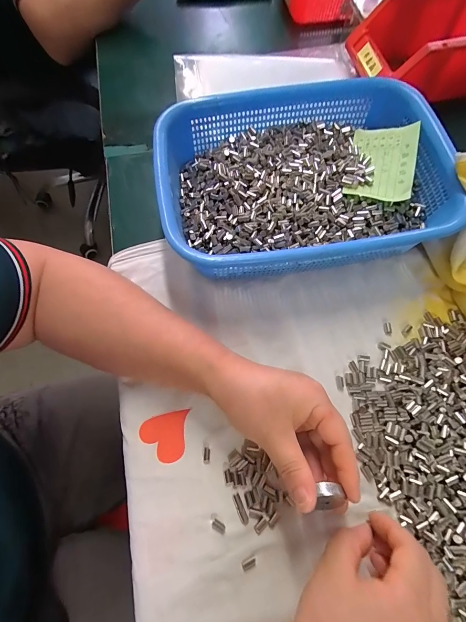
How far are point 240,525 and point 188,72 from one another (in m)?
0.508

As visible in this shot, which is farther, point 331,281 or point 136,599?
point 331,281

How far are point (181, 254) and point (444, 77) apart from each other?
15.50 inches

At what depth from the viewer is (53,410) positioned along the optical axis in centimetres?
40.9

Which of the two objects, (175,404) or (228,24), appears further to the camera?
(228,24)

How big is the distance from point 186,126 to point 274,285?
0.200 meters

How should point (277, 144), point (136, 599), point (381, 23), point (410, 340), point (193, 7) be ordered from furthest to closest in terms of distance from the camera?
1. point (193, 7)
2. point (381, 23)
3. point (277, 144)
4. point (410, 340)
5. point (136, 599)

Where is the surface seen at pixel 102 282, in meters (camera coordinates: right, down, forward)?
(-0.114, -0.025, 0.265)

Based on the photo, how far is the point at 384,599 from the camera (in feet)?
0.589

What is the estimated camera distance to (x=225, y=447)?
0.897 feet

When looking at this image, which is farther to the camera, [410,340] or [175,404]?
[410,340]

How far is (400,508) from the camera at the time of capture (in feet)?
0.849

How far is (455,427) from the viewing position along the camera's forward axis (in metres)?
0.268

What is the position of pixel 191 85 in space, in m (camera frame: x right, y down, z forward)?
(-0.055, -0.290, 0.404)

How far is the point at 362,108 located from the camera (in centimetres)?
36.5

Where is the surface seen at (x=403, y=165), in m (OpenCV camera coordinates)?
(0.175, -0.150, 0.330)

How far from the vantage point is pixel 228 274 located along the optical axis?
1.022ft

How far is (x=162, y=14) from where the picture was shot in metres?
0.570

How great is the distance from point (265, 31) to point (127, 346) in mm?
657

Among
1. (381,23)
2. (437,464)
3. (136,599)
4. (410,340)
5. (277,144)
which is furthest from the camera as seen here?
(381,23)

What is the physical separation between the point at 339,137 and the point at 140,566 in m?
0.462

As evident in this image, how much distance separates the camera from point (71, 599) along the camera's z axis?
1.160 ft

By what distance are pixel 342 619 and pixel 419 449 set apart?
142 millimetres
